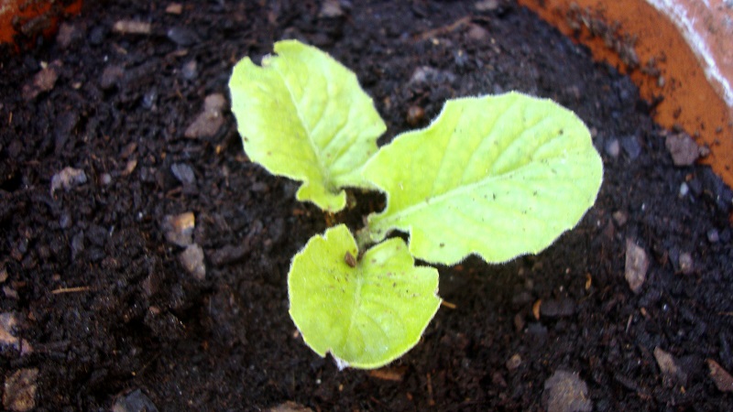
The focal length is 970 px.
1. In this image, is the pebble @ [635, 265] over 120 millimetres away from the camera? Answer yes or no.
Yes
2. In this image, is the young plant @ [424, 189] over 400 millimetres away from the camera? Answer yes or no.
No
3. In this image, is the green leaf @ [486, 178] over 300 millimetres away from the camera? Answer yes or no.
No
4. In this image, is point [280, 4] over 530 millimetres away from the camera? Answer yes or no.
No
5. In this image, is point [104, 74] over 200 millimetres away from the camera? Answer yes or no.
Yes
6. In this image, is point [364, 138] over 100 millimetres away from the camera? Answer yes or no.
Yes
